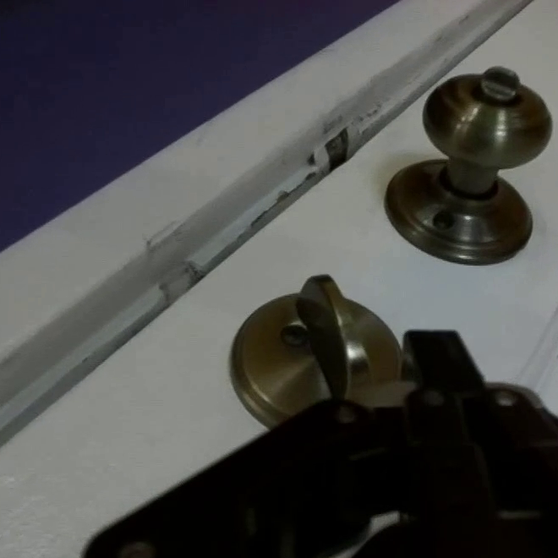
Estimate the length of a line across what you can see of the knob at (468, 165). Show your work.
True size: about 7.8 cm
Edge pixels: (449, 261), (487, 70)
Apparent size = sqrt((487 - 449)^2 + (261 - 70)^2) = 195 px
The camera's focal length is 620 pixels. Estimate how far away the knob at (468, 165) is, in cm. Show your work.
Distance = focal length * true size / apparent size = 620 * 7.8 / 195 = 24.8 cm
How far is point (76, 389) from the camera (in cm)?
20.7
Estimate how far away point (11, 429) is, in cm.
19.7
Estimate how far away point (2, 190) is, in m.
0.27
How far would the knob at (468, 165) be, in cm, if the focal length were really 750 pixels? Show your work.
Distance = focal length * true size / apparent size = 750 * 7.8 / 195 = 30.0 cm
